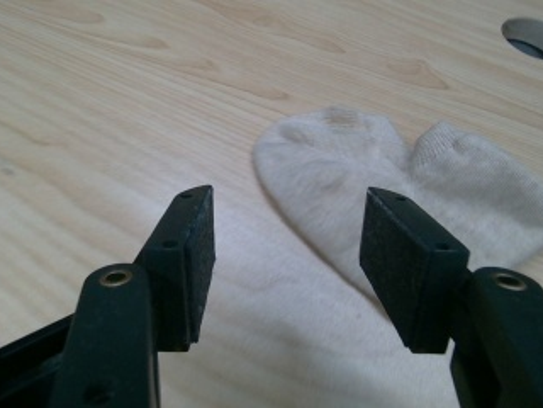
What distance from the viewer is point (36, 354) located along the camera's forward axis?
6.2 centimetres

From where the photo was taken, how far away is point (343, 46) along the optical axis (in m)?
0.238

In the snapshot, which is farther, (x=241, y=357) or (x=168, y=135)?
(x=168, y=135)

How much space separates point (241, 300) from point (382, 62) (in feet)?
0.573

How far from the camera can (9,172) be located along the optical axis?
0.548 ft

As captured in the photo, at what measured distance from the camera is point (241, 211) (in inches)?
6.58

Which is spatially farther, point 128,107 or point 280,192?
point 128,107

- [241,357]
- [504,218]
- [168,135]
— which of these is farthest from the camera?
[168,135]

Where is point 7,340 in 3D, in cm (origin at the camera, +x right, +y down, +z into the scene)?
(-9.6, 5.0, 13.0)

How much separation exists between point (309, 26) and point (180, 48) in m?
0.088

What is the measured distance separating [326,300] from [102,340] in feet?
0.357

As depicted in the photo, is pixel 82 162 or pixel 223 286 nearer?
pixel 223 286

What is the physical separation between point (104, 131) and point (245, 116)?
7.3 cm

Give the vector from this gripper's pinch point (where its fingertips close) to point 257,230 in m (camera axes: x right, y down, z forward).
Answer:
(-0.011, 0.005, 0.050)

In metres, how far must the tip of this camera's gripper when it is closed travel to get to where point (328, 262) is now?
0.053

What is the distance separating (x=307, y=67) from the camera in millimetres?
225

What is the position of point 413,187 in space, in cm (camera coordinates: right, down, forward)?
(6.5, -0.7, 17.2)

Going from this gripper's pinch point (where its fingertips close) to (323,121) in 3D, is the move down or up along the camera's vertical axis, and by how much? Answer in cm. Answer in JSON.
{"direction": "up", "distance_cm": 5.1}

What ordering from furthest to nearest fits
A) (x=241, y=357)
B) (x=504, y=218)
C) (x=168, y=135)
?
(x=168, y=135) → (x=504, y=218) → (x=241, y=357)

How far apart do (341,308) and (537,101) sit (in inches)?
7.34

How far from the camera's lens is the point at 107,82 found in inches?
8.01

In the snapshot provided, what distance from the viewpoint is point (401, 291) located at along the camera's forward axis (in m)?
0.083

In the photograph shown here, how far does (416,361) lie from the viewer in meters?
0.140

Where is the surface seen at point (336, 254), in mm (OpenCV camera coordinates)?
(28, 22, 160)

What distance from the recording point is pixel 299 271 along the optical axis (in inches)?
6.09

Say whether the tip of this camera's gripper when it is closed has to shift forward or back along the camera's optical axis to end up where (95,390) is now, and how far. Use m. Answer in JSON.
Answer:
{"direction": "back", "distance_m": 0.067}
